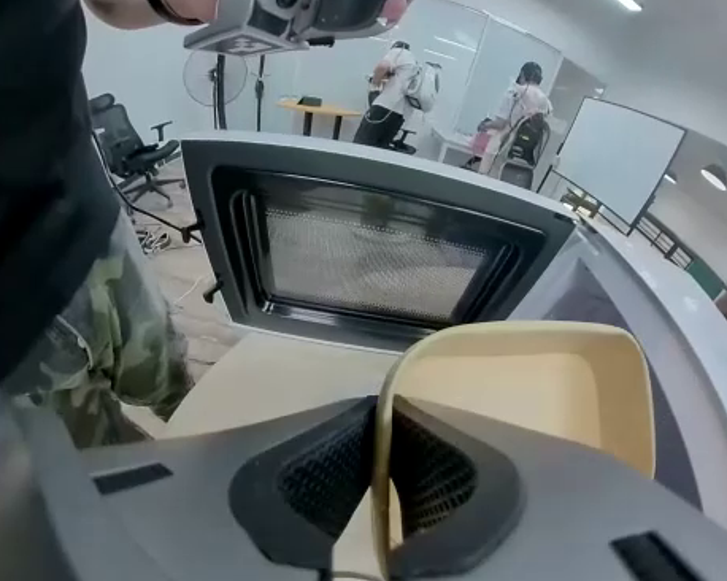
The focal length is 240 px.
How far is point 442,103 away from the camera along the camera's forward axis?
2701 mm

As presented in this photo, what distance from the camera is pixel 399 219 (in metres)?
0.21

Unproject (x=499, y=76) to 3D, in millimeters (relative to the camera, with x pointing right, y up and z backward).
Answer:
(1774, 2911, -2271)

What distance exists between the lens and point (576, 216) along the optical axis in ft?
0.58

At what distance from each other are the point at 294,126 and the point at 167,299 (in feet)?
9.78

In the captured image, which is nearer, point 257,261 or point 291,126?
point 257,261

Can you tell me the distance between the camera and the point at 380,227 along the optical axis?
0.720 feet

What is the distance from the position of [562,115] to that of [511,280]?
16.050ft

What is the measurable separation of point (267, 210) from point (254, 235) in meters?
0.04

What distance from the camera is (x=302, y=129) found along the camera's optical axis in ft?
9.92

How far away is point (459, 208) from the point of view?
0.609 feet

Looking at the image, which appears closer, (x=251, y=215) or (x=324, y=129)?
(x=251, y=215)

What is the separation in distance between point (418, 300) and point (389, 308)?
3.9cm

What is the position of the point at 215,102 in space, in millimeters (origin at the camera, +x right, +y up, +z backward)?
(-2134, 2586, -2573)

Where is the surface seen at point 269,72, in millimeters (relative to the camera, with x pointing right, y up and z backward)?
(-1361, 2951, -2501)

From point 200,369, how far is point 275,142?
1284 mm

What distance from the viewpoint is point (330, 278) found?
0.913 ft

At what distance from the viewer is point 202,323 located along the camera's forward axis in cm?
124.3

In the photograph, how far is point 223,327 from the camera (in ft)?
4.08

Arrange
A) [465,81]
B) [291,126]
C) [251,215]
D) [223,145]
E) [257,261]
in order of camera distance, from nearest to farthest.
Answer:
[223,145] → [251,215] → [257,261] → [465,81] → [291,126]

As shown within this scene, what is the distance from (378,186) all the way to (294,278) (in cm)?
15.5

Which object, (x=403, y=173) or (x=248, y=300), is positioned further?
(x=248, y=300)

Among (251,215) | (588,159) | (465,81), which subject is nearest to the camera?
(251,215)
